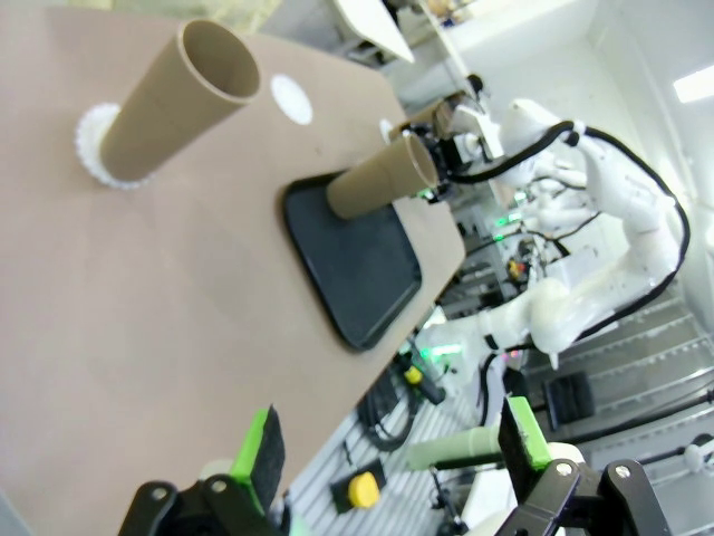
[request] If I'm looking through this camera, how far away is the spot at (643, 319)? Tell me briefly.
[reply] 170 inches from the camera.
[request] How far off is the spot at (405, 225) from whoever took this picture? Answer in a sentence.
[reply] It's about 34 inches away.
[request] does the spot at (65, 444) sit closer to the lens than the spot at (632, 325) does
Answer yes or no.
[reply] Yes
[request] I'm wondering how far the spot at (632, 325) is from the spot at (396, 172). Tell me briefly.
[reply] Close to 206 inches.
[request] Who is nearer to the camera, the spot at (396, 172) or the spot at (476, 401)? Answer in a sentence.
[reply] The spot at (396, 172) sits closer.
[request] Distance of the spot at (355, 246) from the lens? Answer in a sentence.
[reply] It's 26 inches away.
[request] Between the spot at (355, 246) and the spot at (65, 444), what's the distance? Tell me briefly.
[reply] Somewhere around 20 inches.
